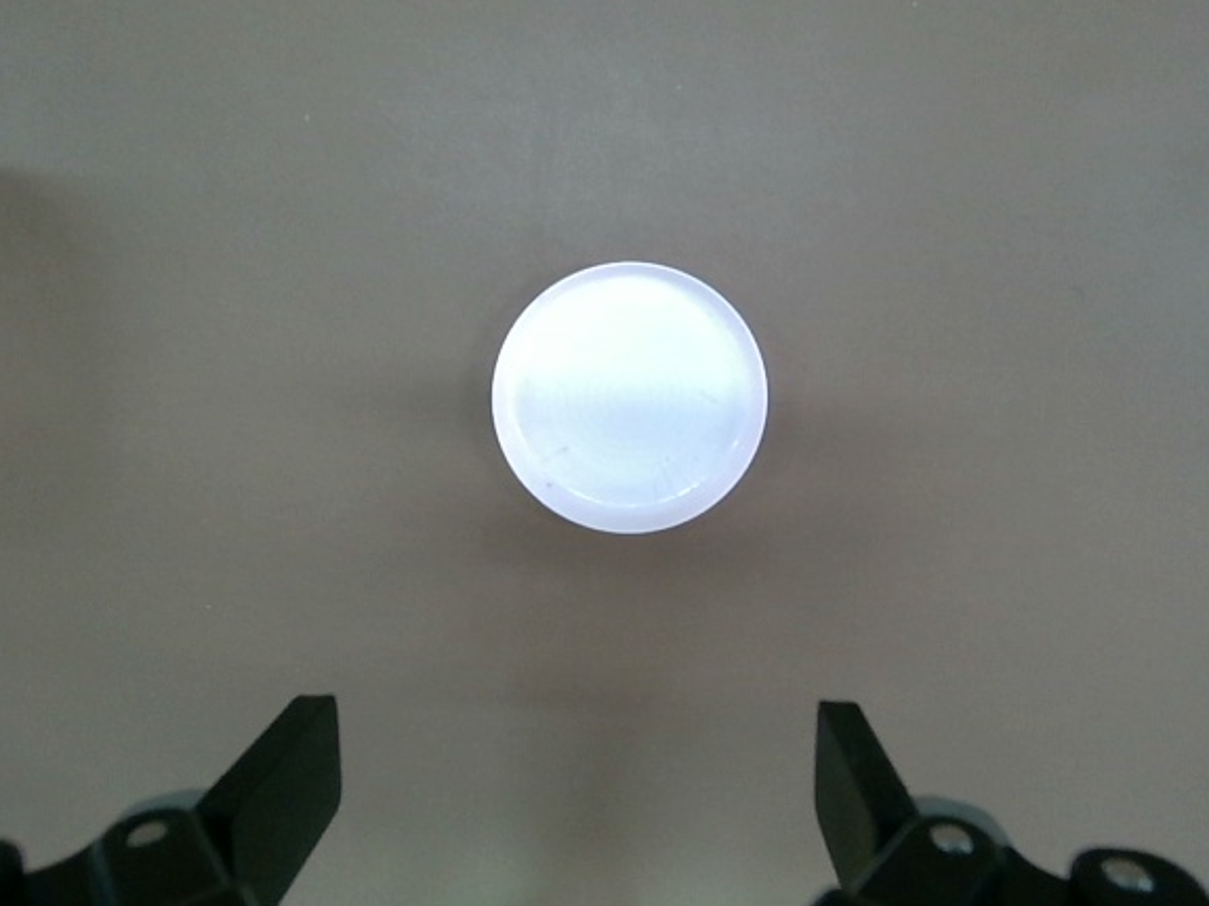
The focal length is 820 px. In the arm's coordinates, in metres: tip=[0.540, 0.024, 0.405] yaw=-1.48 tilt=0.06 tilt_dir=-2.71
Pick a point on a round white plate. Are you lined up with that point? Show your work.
Round white plate: at (629, 387)
Where the gripper would land: (604, 409)
Gap right in the picture: about 0.017 m
Gap up in the picture: about 0.014 m
Picture right, in the arm's axes = (cos(yaw), sin(yaw)) = (cos(-1.48), sin(-1.48)) = (0.091, -0.996)
Picture up, in the arm's axes = (-sin(yaw), cos(yaw)) = (0.996, 0.091)
Move = gap right * picture right + gap up * picture up = 0.017 * (0.091, -0.996) + 0.014 * (0.996, 0.091) = (0.015, -0.016) m
Target = tip + move = (0.540, 0.024) + (0.015, -0.016) = (0.555, 0.008) m
Length of the move = sqrt(0.015^2 + (-0.016)^2) = 0.022 m
Lined up (within 0.02 m)? 0.022 >= 0.02, so no
